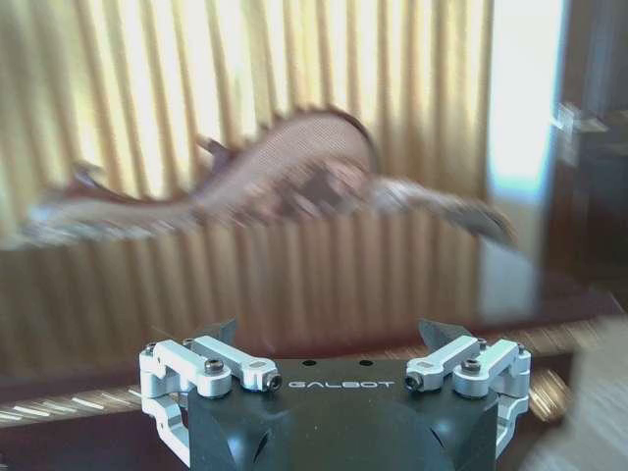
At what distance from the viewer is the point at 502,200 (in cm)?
210.2

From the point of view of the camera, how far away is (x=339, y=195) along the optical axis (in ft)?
5.33

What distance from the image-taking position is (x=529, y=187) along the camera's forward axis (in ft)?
6.14

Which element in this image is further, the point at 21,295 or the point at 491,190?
the point at 491,190

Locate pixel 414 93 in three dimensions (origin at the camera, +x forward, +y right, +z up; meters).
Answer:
(2.425, 0.663, 0.915)

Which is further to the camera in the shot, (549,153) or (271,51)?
(271,51)

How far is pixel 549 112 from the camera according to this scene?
1.69 metres

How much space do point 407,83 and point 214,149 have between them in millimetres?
1334

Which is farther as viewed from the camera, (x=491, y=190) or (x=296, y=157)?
(x=491, y=190)

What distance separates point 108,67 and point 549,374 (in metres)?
2.46

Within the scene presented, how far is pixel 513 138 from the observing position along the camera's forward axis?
195.9cm

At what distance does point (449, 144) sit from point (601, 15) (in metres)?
1.08

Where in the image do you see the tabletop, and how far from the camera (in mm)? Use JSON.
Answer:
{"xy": [293, 286], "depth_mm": 435}

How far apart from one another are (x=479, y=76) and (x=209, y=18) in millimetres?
1675

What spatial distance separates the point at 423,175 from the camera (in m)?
2.55

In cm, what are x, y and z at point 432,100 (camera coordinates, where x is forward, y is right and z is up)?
(244.1, 78.0, 87.8)

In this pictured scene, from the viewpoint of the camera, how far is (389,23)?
2.30 m

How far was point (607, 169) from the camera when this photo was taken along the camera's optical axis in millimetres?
1651
